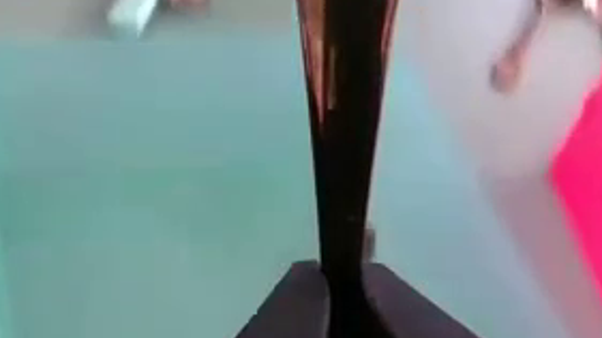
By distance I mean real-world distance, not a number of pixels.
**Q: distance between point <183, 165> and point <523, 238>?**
About 0.180 meters apart.

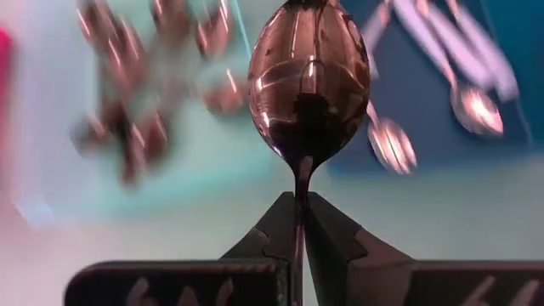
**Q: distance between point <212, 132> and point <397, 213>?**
About 0.174 meters apart.

